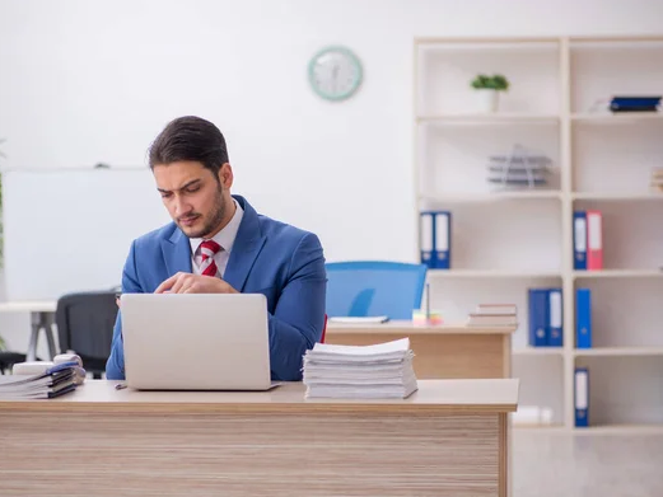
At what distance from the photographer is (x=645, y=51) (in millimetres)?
7070

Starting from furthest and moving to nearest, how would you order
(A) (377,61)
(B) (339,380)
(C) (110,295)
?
1. (A) (377,61)
2. (C) (110,295)
3. (B) (339,380)

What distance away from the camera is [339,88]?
707 centimetres

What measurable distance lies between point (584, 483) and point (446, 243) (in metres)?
1.86

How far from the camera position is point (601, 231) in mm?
6969

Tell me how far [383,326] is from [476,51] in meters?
2.69

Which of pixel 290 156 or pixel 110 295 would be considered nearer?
pixel 110 295

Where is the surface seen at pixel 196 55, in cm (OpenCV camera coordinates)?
(-82, -118, 716)

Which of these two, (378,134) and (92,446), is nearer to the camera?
(92,446)

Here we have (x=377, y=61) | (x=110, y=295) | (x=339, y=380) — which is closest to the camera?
(x=339, y=380)

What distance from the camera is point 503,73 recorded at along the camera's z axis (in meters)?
7.13

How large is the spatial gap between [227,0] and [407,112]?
4.23 feet

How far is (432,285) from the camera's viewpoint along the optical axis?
7.11 m

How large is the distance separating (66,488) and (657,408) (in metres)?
5.03

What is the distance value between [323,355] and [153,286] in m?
0.79

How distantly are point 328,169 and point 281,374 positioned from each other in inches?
160

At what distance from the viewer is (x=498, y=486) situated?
266cm

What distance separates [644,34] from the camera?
6858 mm

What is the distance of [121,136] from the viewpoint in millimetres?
7207

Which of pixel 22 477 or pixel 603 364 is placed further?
pixel 603 364

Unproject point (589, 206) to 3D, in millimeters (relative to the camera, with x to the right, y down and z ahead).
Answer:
(1564, -254, 7157)

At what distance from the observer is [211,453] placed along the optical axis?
108 inches

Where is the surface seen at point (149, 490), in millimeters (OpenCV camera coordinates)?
(-427, 568, 2763)
